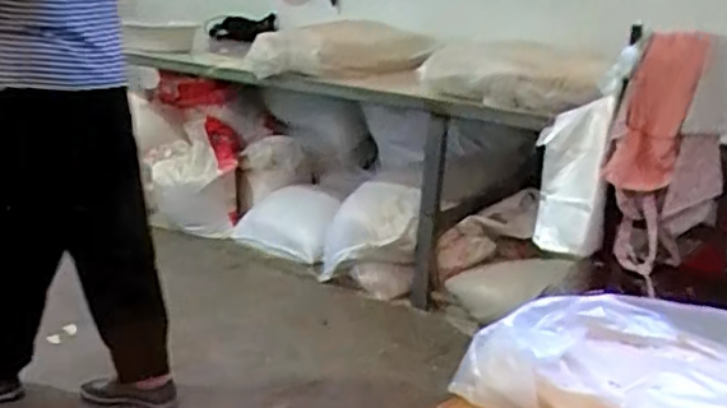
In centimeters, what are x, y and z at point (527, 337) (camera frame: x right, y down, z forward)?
(21.9, 17.8, 100.1)

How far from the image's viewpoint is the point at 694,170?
1650 millimetres

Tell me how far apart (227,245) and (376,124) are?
733 mm

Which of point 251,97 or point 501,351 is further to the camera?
point 251,97

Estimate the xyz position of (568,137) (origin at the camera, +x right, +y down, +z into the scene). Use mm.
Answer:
(482, -158, 1760)

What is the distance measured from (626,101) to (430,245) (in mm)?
869

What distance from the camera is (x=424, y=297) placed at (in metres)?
2.401

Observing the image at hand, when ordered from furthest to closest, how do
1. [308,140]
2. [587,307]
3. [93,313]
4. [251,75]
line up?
[308,140] → [251,75] → [93,313] → [587,307]

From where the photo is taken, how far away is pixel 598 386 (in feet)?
3.159

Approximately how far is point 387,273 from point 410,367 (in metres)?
0.519

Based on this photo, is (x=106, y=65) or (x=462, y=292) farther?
(x=462, y=292)

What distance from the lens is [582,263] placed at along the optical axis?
5.778 feet

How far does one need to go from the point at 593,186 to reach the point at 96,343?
1.466m

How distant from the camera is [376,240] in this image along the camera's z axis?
2.372m

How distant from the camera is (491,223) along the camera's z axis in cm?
236.6

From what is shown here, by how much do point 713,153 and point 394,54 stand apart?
51.20 inches

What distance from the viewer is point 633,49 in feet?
5.447

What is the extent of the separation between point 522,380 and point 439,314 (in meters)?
1.392

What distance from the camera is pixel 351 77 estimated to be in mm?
2424

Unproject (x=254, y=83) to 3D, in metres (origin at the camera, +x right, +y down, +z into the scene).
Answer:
(-0.386, -0.426, 2.644)

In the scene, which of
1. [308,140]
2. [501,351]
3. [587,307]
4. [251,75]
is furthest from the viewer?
[308,140]

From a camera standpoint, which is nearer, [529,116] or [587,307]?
[587,307]

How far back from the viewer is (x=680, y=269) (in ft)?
5.805
